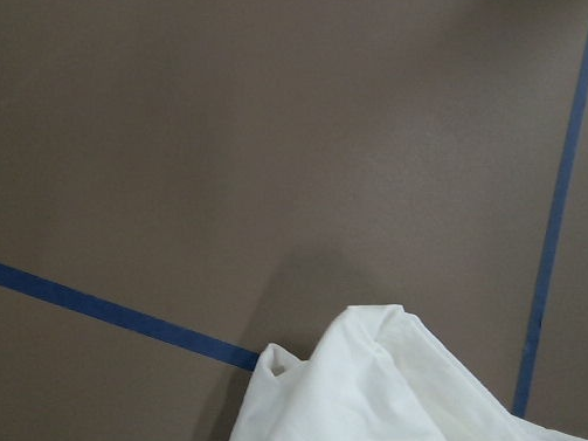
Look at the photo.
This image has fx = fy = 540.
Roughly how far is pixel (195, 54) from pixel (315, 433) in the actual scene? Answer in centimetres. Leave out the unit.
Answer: 21
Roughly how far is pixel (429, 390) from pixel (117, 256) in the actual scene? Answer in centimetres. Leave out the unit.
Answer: 19
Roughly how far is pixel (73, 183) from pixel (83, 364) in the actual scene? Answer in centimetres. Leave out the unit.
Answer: 9
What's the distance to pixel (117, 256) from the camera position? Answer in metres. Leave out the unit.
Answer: 0.28
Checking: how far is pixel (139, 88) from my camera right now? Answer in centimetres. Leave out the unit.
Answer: 29
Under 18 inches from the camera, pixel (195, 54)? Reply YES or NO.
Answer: YES
